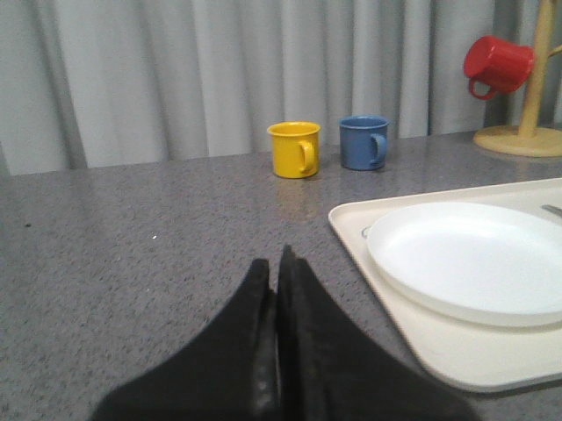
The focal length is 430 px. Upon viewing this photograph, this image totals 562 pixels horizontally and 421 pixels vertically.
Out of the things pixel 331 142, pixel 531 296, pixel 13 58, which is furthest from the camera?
pixel 331 142

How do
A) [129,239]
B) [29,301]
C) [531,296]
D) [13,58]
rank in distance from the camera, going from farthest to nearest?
[13,58] > [129,239] > [29,301] > [531,296]

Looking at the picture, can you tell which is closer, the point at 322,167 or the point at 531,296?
the point at 531,296

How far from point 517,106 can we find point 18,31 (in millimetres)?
853

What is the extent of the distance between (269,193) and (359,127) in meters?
0.168

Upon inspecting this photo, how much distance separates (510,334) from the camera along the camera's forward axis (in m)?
0.305

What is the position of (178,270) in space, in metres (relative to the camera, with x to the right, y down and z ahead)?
(-0.098, 0.076, 0.409)

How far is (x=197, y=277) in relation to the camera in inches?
15.60

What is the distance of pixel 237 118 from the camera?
2.407 feet

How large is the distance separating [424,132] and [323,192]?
1.097 ft

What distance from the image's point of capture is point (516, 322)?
30.4 centimetres

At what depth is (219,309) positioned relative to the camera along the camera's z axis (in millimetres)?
350

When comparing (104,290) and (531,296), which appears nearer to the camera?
(531,296)

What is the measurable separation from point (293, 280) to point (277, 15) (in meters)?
0.670

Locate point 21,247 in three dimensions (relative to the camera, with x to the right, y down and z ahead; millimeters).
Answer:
(-281, 61, 470)

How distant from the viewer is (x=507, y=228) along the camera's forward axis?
43.6 centimetres

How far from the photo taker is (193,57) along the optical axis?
69.6 cm

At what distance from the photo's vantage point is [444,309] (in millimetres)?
319

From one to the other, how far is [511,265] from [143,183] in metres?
0.488

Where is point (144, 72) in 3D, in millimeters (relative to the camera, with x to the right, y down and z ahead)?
(-215, -186, 679)

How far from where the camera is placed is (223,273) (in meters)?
0.400

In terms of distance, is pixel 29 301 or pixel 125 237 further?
pixel 125 237
